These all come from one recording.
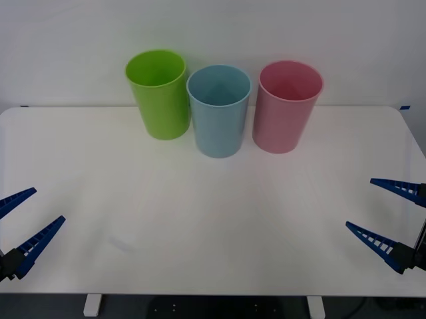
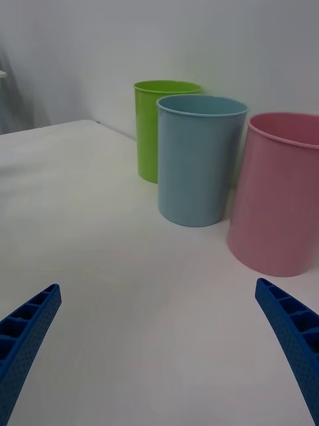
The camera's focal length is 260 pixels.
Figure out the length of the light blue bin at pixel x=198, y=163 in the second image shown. 0.269 m
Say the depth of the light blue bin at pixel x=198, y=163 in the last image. 0.456 m
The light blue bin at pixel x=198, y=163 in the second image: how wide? 0.146 m
